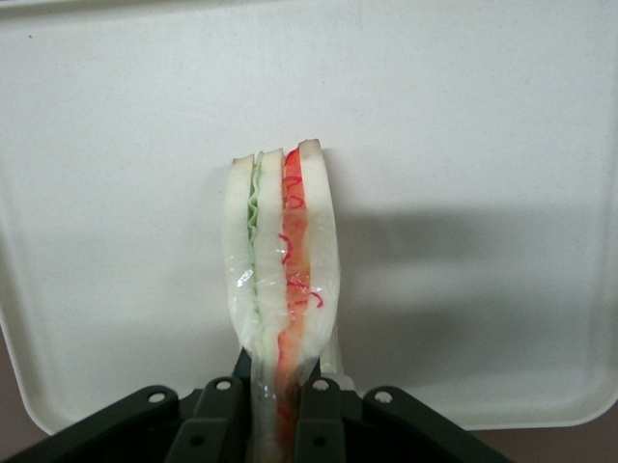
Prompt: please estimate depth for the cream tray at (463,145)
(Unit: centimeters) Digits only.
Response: 20.5

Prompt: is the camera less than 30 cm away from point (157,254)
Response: yep

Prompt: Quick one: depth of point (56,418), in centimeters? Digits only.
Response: 25.5

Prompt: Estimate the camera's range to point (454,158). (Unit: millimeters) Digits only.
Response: 207

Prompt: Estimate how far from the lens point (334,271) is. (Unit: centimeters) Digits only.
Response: 14.8

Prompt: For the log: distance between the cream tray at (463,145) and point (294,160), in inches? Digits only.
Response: 3.8

